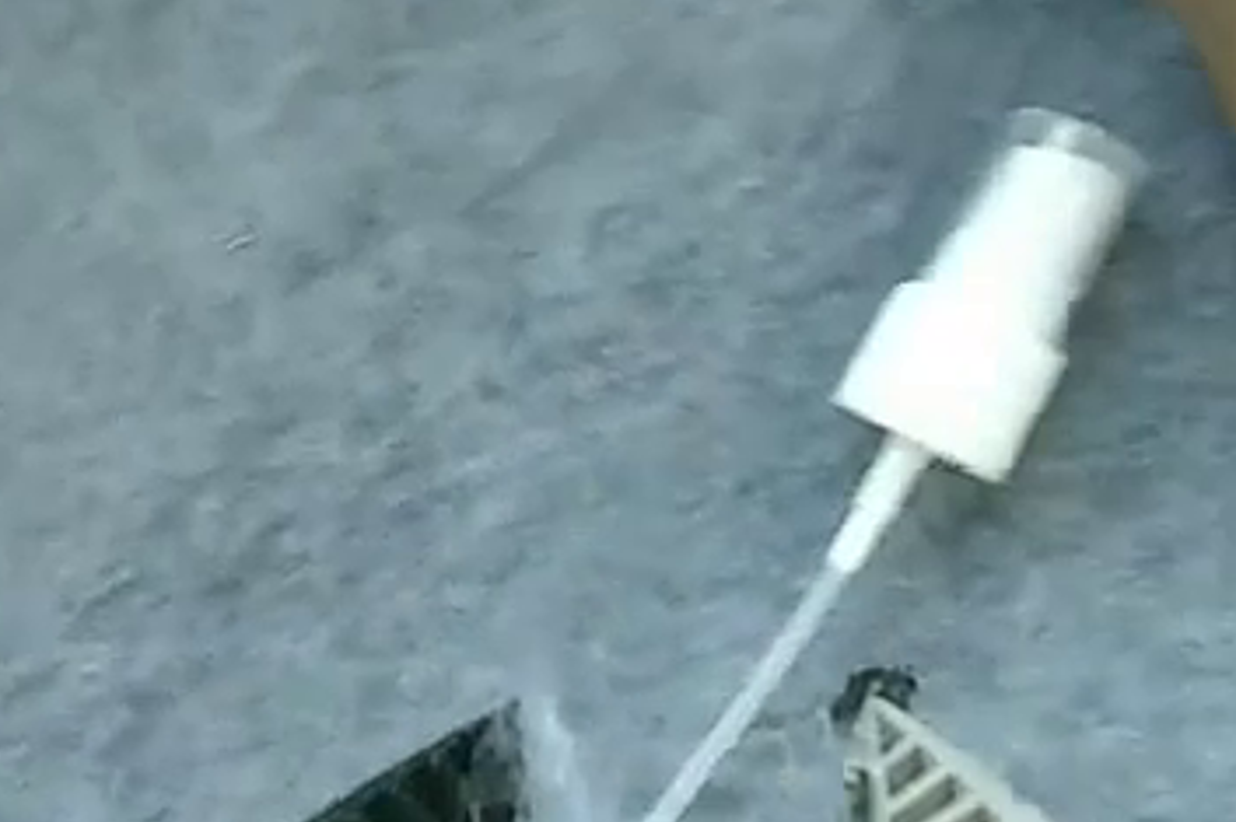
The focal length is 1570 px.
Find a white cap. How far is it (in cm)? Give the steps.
Pixel: (957, 369)
Opposite edges: (912, 449), (1088, 123)
Size in the image = √((1088 − 912)² + (449 − 123)²) = 370 px
True size ≈ 4.4 cm
Depth = focal length × true size ÷ size in the image = 1570 × 4.4 ÷ 370 = 18.7 cm
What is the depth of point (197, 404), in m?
0.23
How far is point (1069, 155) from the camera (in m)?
0.18
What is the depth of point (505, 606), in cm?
22.1
